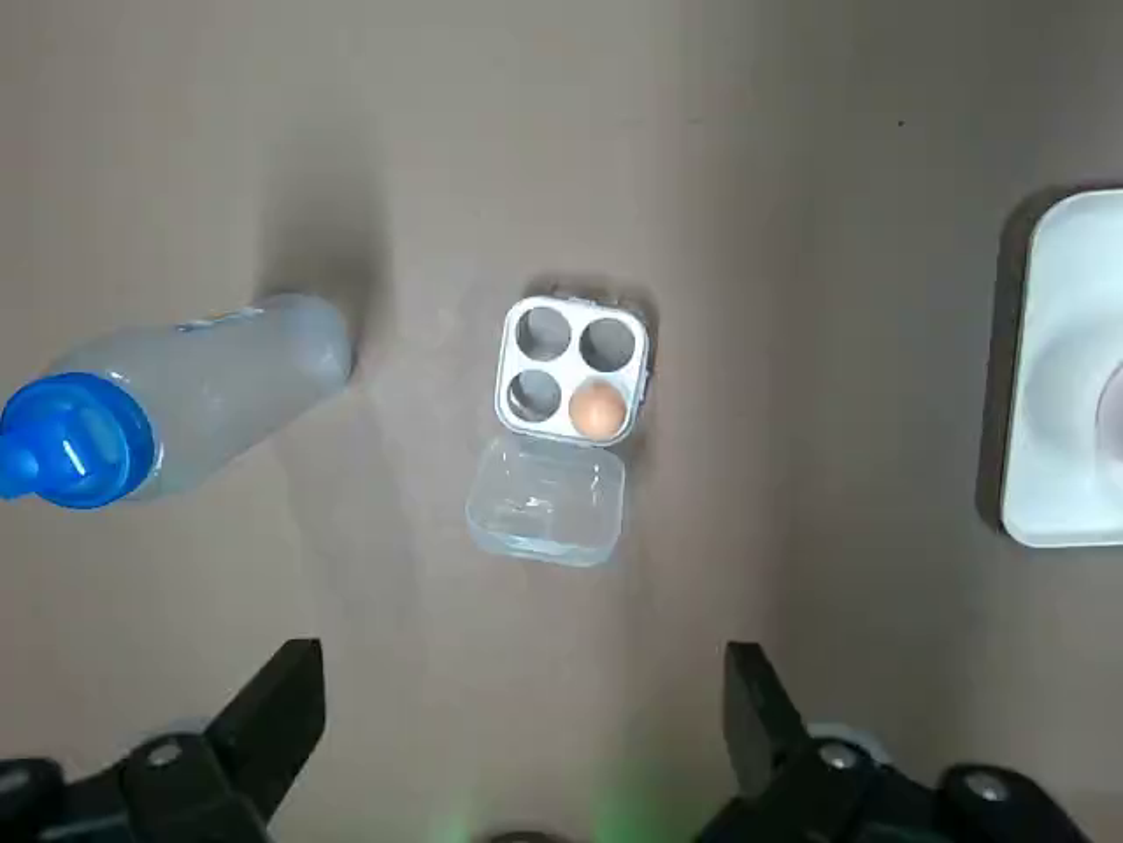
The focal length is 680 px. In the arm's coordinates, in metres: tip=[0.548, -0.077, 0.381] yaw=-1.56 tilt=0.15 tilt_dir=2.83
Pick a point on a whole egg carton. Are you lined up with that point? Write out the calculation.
Whole egg carton: at (576, 364)
Where the gripper would land: (584, 372)
Error right in the image ≈ -0.006 m
Error up in the image ≈ 0.006 m
Image right, in the arm's axes = (cos(yaw), sin(yaw)) = (cos(-1.56), sin(-1.56)) = (0.011, -1.000)
Image up, in the arm's axes = (-sin(yaw), cos(yaw)) = (1.000, 0.011)
Move = error right * image right + error up * image up = -0.006 * (0.011, -1.000) + 0.006 * (1.000, 0.011) = (0.006, 0.006) m
Goal = tip + move = (0.548, -0.077) + (0.006, 0.006) = (0.554, -0.071) m
Length of the move = sqrt(0.006^2 + 0.006^2) = 0.008 m
Lined up (within 0.02 m)? 0.008 < 0.02, so yes
